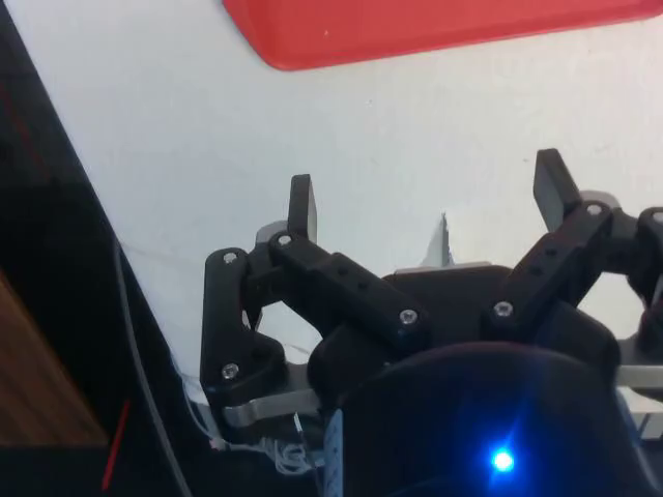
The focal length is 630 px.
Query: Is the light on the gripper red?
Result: No, the light is blue.
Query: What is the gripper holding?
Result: The gripper isn't holding anything.
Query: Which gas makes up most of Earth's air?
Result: Nitrogen
Query: distance the red tray near x=414, y=26 and pixel x=95, y=393
Result: Approx. 1654 mm
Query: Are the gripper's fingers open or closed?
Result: Open, spread apart
Query: How long would a straight line from pixel x=542, y=21 to pixel x=441, y=56 be?
Result: Approx. 87 mm
Query: does pixel x=95, y=393 sit closer to the lens than pixel x=441, y=56 does
Result: No
Query: distance between pixel x=163, y=89 and pixel x=338, y=80?
Result: Approx. 165 mm
